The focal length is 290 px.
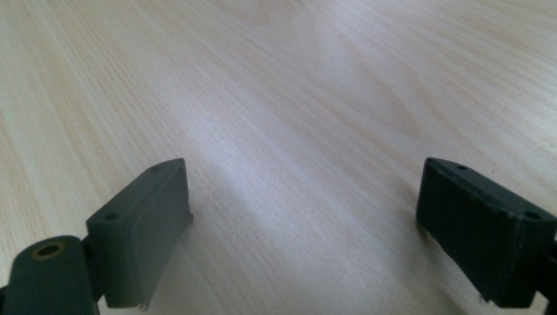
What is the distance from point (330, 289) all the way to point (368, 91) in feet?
0.362

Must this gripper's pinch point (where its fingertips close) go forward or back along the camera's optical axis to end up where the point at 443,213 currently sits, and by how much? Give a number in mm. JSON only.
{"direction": "back", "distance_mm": 26}

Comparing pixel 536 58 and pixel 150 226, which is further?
pixel 536 58

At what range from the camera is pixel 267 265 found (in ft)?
0.386

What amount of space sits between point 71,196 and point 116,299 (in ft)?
0.311

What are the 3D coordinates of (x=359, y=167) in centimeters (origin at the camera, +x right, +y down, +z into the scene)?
(4.0, 0.5, 14.0)

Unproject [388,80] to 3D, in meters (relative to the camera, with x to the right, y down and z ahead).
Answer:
(0.066, -0.046, 0.170)

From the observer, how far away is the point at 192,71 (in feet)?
0.589

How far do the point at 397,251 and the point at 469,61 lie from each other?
134mm

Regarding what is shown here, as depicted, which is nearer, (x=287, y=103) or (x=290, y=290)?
(x=290, y=290)

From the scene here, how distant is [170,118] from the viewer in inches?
6.31

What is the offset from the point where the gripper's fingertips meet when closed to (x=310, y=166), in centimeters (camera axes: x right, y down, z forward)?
(0.7, -0.2, 2.9)

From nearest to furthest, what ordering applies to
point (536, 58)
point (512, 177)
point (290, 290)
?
point (290, 290) < point (512, 177) < point (536, 58)

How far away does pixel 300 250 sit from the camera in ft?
0.395

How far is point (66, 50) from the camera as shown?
19.5cm

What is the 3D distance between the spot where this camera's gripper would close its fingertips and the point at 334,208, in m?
0.029

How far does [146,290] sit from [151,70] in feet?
0.492

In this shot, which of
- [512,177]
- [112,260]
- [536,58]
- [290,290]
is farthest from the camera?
[536,58]

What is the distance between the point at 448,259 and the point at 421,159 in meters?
0.049

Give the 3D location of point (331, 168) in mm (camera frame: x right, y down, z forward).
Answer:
(26, 6, 140)

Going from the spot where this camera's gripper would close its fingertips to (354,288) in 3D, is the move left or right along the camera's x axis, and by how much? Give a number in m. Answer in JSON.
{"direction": "right", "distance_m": 0.021}

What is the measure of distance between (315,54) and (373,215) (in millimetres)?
110

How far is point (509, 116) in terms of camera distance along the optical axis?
15.3 cm

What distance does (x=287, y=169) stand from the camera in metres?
0.141

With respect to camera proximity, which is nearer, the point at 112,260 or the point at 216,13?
the point at 112,260

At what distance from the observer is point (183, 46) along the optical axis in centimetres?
19.3

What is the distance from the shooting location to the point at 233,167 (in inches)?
5.61
